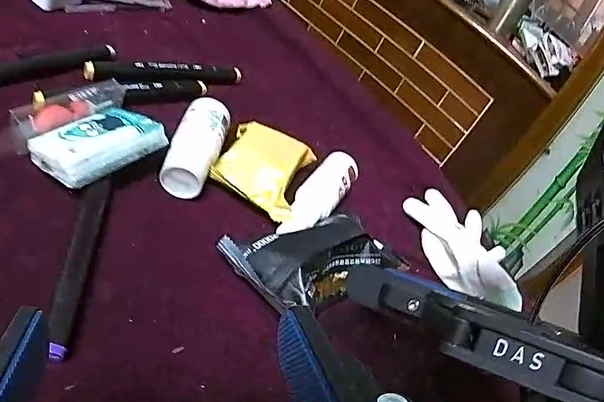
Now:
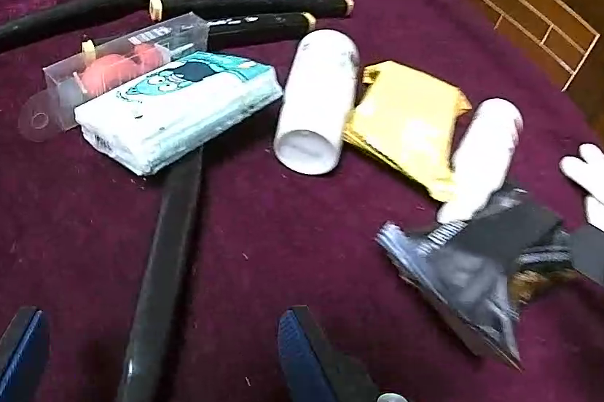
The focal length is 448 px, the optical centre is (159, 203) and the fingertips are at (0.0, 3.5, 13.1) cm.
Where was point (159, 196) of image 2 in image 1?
[80, 204]
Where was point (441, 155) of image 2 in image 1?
[280, 190]
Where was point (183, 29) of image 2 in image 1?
[106, 90]
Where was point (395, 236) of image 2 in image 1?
[227, 244]
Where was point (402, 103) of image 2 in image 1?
[259, 152]
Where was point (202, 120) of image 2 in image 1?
[113, 156]
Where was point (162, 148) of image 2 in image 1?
[85, 172]
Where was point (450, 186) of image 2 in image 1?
[286, 212]
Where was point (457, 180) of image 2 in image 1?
[293, 208]
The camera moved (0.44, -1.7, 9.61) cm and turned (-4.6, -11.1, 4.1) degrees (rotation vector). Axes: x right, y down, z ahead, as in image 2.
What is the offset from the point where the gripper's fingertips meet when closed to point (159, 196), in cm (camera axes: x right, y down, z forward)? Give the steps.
Same point in image 1: (80, 204)
Lens distortion: small
With the camera's turn undone = (80, 204) rotated by (4.6, 11.1, -4.1) degrees = (166, 171)
Shift in y = 171 - 196 = -25 px
Pixels from centre = 171 - 203 = -32 px
Depth = (focal length * move down - pixels from centre * move ahead) / shift = (448 * (-1.7) - (-32) * 9.61) / (-25) = (-761.6 - (-307.52)) / (-25) = -454.08 / (-25) = 18.2 cm
Right of the camera = (x - centre x) * depth / focal length = (159 - 159) * 18.2 / 448 = 0.0 cm
Down from the camera = (y - centre y) * depth / focal length = (196 - 203) * 18.2 / 448 = -0.3 cm
Offset = (right, down, depth) - fingertips = (0.0, -0.3, 18.2) - (0.0, 3.5, 13.1) = (0.0, -3.8, 5.1) cm
Between the fingers? no
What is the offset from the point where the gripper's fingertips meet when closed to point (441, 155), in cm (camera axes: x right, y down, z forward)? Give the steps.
Same point in image 1: (280, 190)
Lens distortion: too large to triangulate
Depth: about 18.1 cm
Right of the camera: about 13.3 cm
Down from the camera: about -2.3 cm
Offset = (right, down, depth) - fingertips = (13.3, -2.3, 18.1) - (0.0, 3.5, 13.1) = (13.3, -5.8, 5.0) cm
Between the fingers? no
